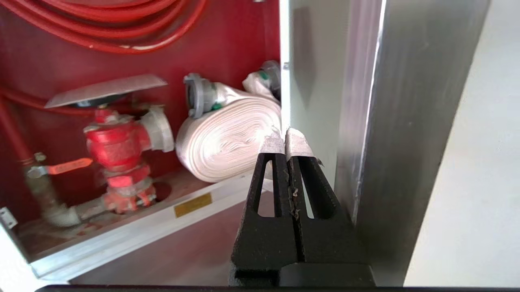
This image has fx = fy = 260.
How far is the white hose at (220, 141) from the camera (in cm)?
66.8
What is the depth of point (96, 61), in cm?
56.8
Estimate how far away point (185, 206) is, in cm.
63.1
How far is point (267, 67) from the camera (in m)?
0.745
